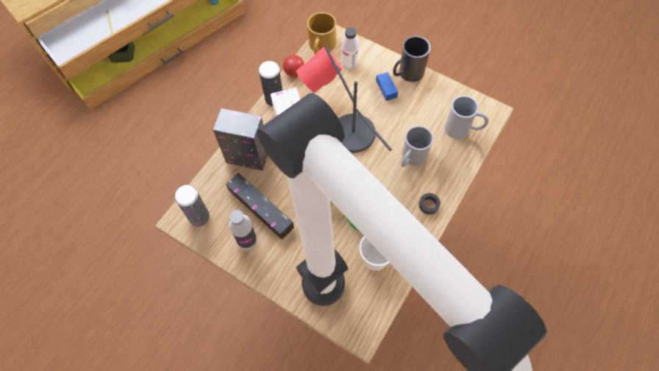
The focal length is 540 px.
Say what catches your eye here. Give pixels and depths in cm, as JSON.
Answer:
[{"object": "block", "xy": [387, 86], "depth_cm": 146.3}, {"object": "bottle", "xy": [243, 230], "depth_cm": 119.2}, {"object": "mug", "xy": [318, 71], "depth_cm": 133.5}]

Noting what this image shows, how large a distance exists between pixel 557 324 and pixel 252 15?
71.11 inches

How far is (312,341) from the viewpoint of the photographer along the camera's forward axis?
5.989ft

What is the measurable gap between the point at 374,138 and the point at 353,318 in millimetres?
472

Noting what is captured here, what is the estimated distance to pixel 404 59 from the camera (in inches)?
56.17

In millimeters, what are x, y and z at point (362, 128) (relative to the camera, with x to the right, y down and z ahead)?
(89, -151, 1422)

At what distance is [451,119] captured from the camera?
136.5 centimetres

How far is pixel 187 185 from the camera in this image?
48.07 inches

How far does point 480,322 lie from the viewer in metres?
0.574

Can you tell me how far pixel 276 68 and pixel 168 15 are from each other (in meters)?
0.937

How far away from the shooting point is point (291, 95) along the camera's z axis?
1.285m

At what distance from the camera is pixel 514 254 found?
1.949 m

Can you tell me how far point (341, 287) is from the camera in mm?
1214

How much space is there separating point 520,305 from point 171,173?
175.7 centimetres

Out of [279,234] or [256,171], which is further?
[256,171]

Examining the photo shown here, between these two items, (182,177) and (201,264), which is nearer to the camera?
(201,264)

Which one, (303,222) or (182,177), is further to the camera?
(182,177)

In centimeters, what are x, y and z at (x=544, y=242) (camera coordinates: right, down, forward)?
(78.8, 20.9, 196.7)
